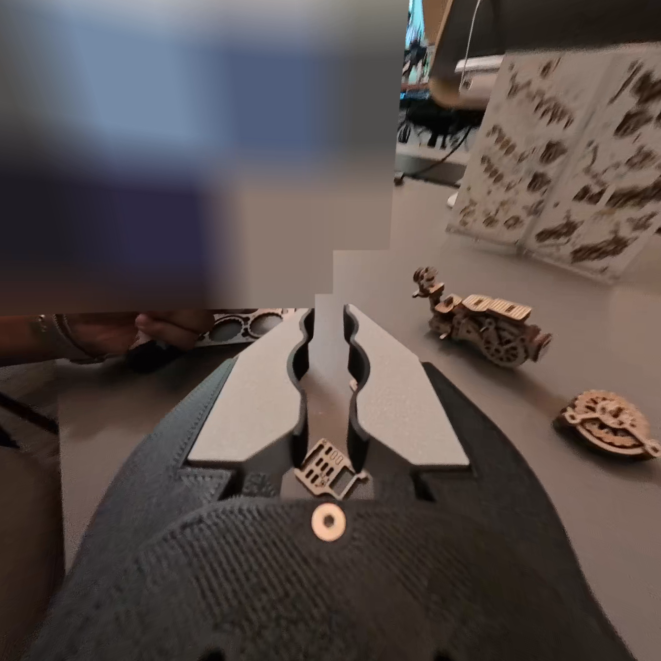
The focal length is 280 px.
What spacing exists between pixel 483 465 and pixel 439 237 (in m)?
0.349

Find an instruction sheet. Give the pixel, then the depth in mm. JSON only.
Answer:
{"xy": [572, 161], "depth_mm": 258}

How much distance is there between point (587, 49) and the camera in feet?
0.793

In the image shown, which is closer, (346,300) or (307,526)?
(307,526)

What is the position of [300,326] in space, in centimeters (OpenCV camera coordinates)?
(-1.2, -0.2, 11.2)

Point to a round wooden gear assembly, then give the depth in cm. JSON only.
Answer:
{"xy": [608, 425], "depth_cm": 15.9}

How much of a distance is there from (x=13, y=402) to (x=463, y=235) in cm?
121.5

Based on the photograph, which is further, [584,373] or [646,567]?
[584,373]

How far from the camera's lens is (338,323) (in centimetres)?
27.1

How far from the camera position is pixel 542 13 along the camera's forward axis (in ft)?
0.854

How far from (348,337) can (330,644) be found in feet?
0.323

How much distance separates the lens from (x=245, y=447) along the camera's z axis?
0.067 m

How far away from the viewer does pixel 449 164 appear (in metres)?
0.549

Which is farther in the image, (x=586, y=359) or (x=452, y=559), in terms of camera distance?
(x=586, y=359)

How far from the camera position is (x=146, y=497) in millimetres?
57

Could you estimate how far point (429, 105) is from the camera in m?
1.693

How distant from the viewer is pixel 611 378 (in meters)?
0.197

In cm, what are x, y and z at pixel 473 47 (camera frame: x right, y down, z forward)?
(15.8, -31.3, 30.7)

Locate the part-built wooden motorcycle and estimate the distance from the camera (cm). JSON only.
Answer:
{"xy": [479, 322], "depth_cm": 20.7}

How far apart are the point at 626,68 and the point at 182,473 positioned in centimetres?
39.0
